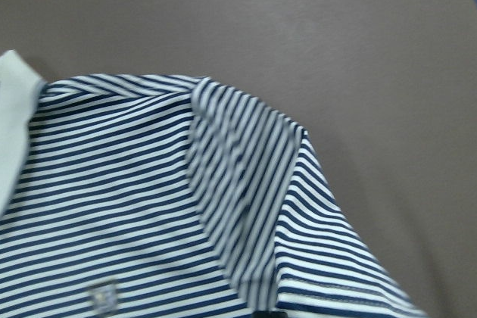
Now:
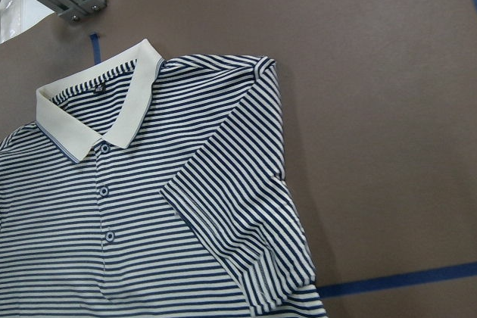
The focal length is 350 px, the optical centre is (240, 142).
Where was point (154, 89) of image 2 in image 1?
[31, 129]
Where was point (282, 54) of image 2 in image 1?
[228, 71]
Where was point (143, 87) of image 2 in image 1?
[13, 126]
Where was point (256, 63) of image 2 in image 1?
[194, 87]
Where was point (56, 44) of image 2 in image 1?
out of view
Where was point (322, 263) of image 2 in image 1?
out of view
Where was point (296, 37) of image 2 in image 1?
[246, 47]
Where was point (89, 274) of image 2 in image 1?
out of view
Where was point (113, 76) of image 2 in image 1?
out of view
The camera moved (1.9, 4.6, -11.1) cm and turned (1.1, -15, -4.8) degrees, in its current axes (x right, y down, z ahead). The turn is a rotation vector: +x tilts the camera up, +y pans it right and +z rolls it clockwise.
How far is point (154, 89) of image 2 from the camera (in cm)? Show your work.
Same point in image 1: (31, 129)
Lens distortion: small
Corrected for the turn = (31, 129) rotated by (-1.1, 15, 4.8) degrees = (142, 125)
Shift in y = 125 - 89 = 36 px
Pixels from centre = 125 - 142 = -17 px
Depth = (focal length * move down - pixels from centre * move ahead) / shift = (350 * 4.6 - (-17) * (-11.1)) / 36 = (1610 - 188.7) / 36 = 1421.3 / 36 = 39.5 cm
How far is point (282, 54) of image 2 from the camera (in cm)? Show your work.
Same point in image 1: (228, 71)
Lens distortion: small
Corrected for the turn = (228, 71) rotated by (-1.1, 15, 4.8) degrees = (327, 79)
Shift in x = 327 - 282 = 45 px
Pixels from centre = 327 - 240 = 87 px
Depth = (focal length * move right - pixels from centre * move ahead) / shift = (350 * 1.9 - 87 * (-11.1)) / 45 = (665 - (-965.7)) / 45 = 1630.7 / 45 = 36.2 cm
